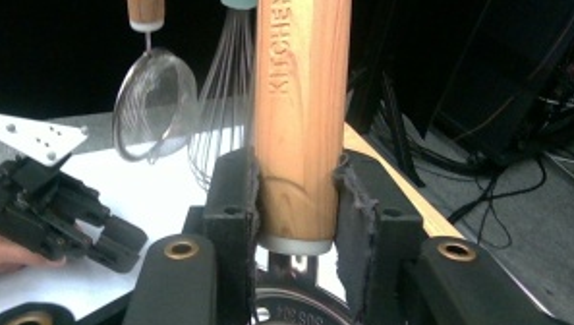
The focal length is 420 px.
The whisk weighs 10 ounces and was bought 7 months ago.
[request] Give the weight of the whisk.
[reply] 10 ounces
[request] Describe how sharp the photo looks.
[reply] Somewhat soft and grainy
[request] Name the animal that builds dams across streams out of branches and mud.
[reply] The beaver builds dams across streams.
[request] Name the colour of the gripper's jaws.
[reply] Black
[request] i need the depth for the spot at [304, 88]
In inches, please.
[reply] Looks like 3.7 inches.
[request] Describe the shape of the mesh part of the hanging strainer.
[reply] It is a rounded bowl with a circular rim.
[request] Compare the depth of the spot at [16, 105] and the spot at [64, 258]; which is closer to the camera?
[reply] The spot at [64, 258] is closer to the camera.
